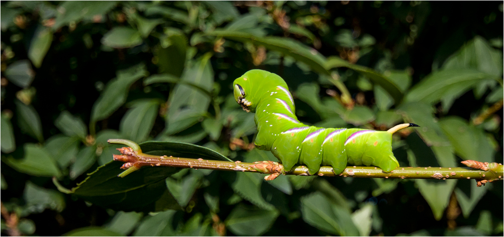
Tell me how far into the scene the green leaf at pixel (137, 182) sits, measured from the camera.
roughly 14 centimetres
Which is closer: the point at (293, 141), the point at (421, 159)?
the point at (293, 141)
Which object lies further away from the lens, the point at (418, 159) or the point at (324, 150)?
the point at (418, 159)
